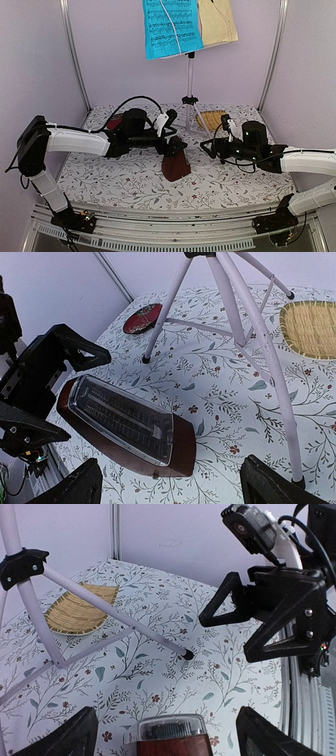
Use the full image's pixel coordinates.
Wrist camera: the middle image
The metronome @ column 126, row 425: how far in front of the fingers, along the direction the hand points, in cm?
7.5 centimeters
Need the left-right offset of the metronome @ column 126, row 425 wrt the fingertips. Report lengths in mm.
left by 44 millimeters
